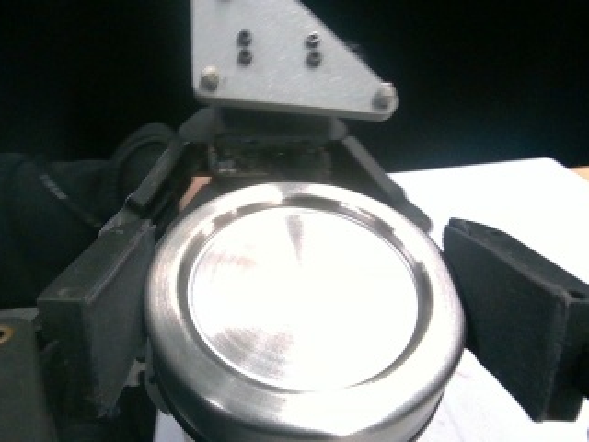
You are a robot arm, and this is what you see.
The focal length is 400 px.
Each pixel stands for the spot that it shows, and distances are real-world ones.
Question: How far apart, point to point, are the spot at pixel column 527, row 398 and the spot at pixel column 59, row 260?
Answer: 0.293 m.

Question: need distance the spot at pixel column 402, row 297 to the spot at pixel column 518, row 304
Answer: 0.021 m.

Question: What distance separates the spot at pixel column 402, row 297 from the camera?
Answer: 0.086 m.

